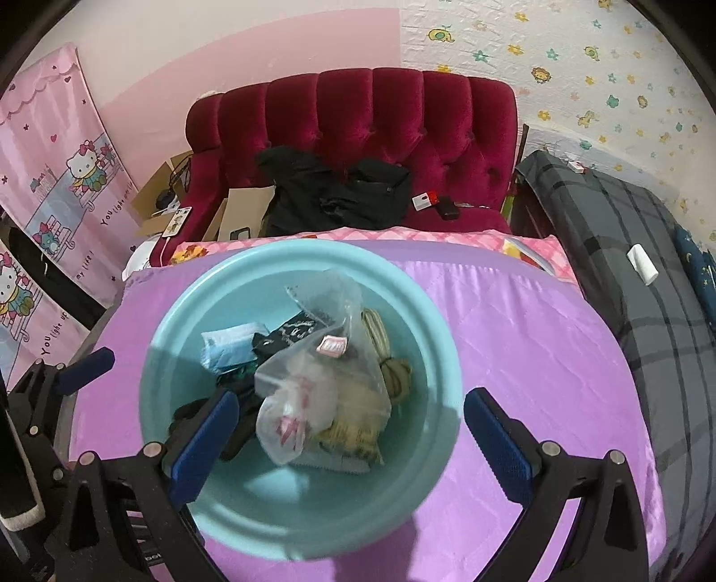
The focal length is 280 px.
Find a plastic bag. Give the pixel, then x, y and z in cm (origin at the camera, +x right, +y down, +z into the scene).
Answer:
[313, 390], at (-3.0, 6.0, 20.2)

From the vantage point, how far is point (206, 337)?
22.1cm

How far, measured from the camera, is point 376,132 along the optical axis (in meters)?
0.793

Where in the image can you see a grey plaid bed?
[636, 269]

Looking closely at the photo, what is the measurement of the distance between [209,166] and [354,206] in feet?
1.952

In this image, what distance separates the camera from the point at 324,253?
25.1cm

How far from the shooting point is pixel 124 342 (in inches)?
12.17

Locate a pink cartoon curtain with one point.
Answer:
(58, 179)

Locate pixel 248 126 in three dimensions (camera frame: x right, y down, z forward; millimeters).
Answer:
(-371, -649, 762)

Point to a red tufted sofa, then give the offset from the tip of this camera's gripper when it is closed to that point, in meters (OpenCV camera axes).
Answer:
(381, 117), offset (0.092, -0.682, 0.621)

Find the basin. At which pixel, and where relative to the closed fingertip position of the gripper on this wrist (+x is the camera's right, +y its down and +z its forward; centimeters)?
(430, 323), offset (5.7, -2.7, 7.4)

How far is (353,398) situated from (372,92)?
92.6 cm

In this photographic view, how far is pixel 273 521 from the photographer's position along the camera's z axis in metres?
0.159

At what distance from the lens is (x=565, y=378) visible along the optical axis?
24.0cm

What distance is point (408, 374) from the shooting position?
21.8cm

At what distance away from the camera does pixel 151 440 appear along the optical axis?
6.41 inches

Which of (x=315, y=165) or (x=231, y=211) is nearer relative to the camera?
(x=315, y=165)

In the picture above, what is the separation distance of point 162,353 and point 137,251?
3.220ft

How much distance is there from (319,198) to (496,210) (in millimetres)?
707

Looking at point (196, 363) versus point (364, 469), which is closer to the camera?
point (364, 469)

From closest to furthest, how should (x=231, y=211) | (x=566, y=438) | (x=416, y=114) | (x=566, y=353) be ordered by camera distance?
(x=566, y=438) → (x=566, y=353) → (x=416, y=114) → (x=231, y=211)

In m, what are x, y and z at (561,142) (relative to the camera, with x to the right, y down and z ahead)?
(0.909, -0.734, 0.767)
